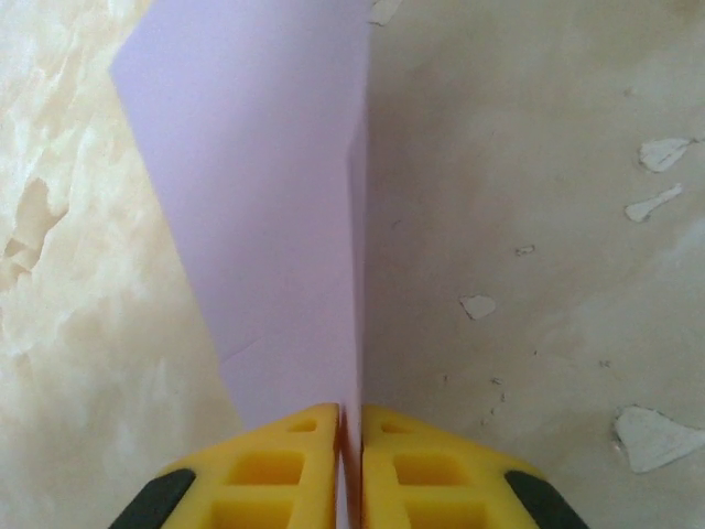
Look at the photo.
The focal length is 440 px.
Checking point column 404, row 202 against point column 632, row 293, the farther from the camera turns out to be point column 404, row 202.
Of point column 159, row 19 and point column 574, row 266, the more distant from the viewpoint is point column 159, row 19.
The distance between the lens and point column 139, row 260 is 5.9 in.
